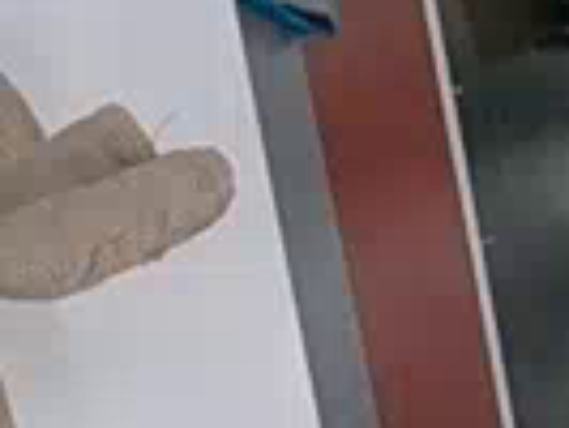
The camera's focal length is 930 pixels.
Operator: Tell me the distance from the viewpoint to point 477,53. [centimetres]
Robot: The depth is 349.5 cm.
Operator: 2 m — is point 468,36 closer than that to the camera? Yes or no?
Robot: No.
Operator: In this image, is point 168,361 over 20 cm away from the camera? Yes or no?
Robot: Yes.
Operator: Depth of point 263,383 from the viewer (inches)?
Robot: 18.8 in.
